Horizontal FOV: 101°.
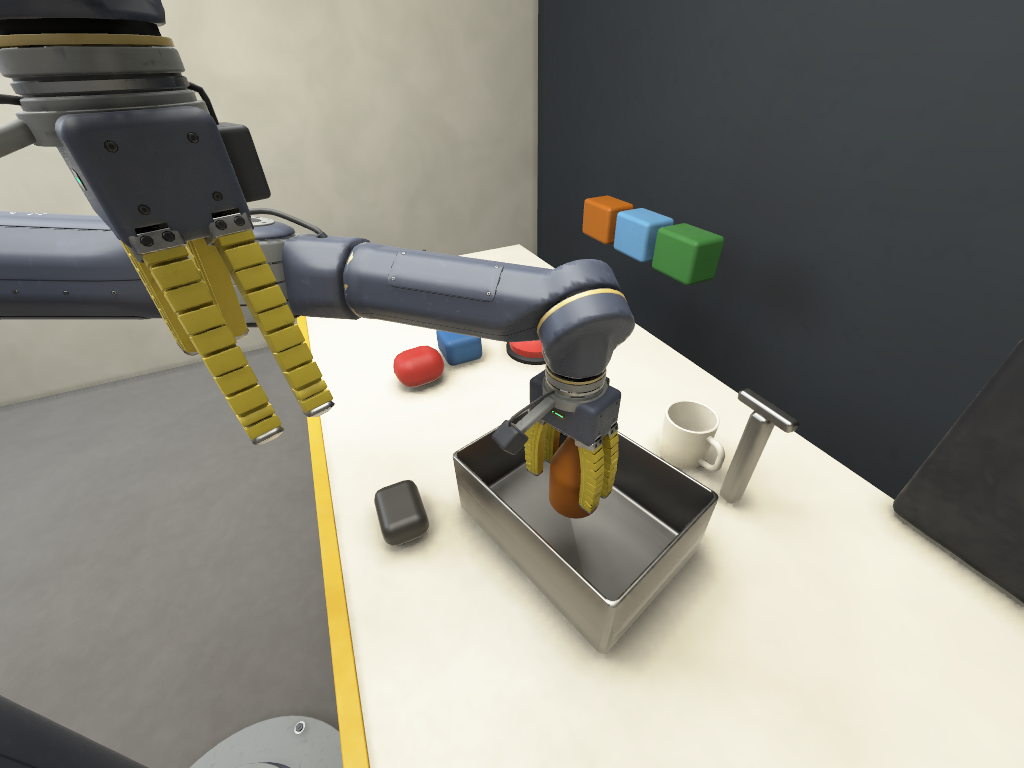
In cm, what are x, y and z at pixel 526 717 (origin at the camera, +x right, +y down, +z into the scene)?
(1.6, 36.6, 46.7)

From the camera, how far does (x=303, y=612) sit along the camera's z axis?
1.36m

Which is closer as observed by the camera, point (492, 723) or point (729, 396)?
point (492, 723)

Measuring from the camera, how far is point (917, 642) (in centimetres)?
51.4

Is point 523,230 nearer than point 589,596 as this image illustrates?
No

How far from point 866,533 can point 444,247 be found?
264.5 cm

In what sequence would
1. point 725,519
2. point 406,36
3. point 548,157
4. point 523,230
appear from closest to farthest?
point 725,519
point 406,36
point 548,157
point 523,230

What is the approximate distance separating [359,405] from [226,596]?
1.02m

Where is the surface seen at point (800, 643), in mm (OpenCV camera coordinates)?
(350, 315, 517)

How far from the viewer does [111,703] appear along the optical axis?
1175 millimetres

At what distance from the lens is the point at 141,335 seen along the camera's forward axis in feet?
7.77

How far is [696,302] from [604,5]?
1374mm

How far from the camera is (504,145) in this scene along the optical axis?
103.65 inches

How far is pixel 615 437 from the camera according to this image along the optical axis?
47.9 cm

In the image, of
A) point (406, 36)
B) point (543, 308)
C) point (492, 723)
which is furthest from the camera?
point (406, 36)

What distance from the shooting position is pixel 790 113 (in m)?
1.31

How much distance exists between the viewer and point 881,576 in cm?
58.0

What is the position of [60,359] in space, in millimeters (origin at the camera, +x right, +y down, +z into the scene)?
(-2408, -131, 2274)

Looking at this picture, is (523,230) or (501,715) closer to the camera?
(501,715)

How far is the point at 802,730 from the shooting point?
45.1 cm

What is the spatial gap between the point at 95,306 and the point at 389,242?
2.43 meters

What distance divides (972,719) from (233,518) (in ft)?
6.51

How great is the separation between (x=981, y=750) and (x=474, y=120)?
289.1 centimetres
